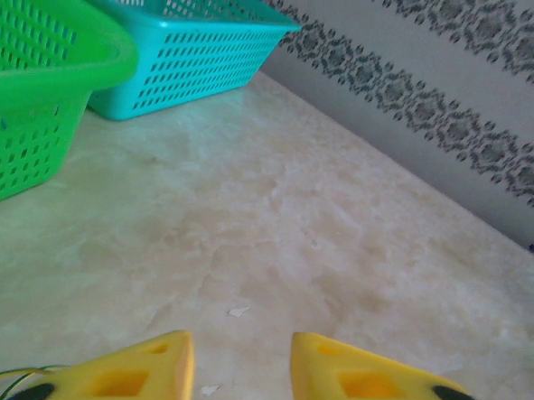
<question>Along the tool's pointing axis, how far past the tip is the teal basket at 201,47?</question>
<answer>The teal basket at 201,47 is 294 mm ahead.</answer>
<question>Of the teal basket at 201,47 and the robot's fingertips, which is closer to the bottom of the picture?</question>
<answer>The robot's fingertips are nearer the bottom of the picture than the teal basket at 201,47.</answer>
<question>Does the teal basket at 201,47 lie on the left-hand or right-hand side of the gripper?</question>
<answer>Left, I think.</answer>
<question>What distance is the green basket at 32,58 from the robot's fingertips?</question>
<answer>That's about 251 mm.</answer>
